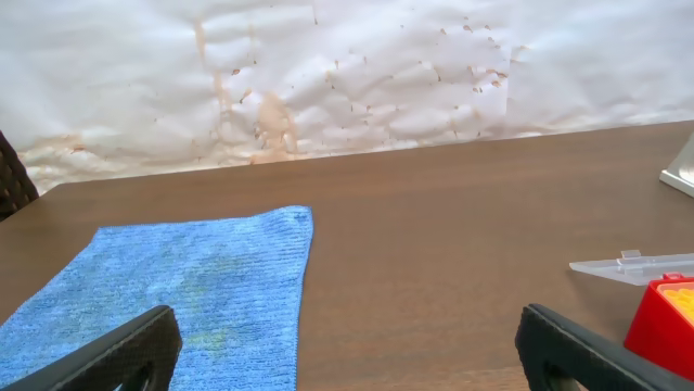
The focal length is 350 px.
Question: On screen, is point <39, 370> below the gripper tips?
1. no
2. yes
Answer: 2. yes

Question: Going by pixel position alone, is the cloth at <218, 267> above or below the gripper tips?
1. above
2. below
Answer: 1. above

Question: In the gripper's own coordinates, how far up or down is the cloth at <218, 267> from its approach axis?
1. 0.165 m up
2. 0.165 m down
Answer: 2. 0.165 m down

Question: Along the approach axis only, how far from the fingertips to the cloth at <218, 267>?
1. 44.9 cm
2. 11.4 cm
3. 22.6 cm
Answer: 3. 22.6 cm

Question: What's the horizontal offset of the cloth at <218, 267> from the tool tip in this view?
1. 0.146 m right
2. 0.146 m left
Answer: 2. 0.146 m left

